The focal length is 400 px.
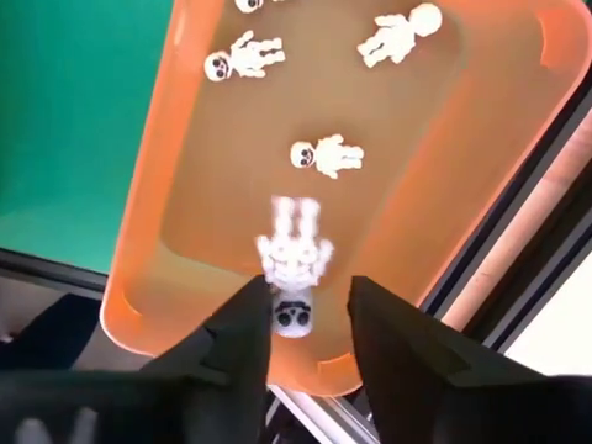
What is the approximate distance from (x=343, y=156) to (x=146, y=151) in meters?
0.10

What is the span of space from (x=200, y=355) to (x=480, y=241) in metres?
0.20

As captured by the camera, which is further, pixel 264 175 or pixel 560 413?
pixel 264 175

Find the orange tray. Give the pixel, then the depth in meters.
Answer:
[493,147], 0.160 meters

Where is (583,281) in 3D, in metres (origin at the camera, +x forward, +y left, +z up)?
(0.250, -0.173, -0.036)

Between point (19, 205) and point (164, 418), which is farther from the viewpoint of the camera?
point (19, 205)

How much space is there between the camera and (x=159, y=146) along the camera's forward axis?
16.2 cm

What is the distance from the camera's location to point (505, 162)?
15.1 cm

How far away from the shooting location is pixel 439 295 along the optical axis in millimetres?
242

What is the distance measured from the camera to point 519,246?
23.9cm

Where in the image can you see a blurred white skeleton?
(294, 267)

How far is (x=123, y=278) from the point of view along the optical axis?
6.87 inches

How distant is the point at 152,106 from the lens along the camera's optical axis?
12.5cm

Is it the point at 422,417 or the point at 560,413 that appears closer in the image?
the point at 560,413

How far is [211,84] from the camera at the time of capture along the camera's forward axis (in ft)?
0.61

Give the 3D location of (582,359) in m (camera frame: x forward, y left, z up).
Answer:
(0.285, -0.197, -0.095)

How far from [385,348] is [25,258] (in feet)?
0.75

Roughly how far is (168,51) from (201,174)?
0.09 meters

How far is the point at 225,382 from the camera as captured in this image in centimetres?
5.2
